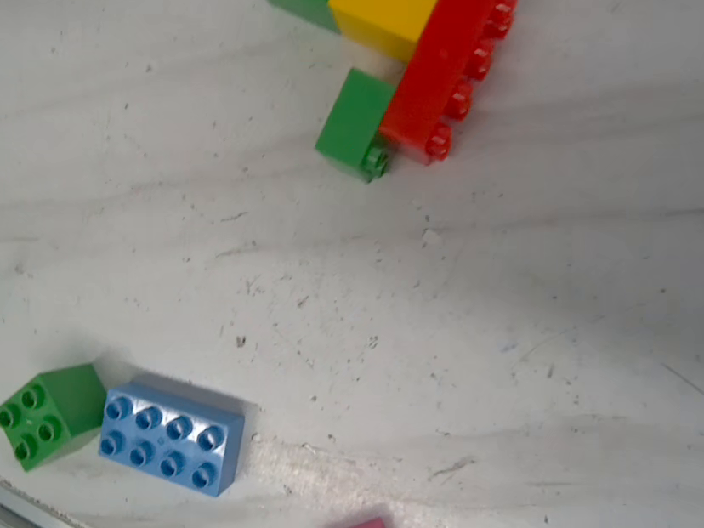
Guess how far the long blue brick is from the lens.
253 millimetres

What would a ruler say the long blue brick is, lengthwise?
65 millimetres

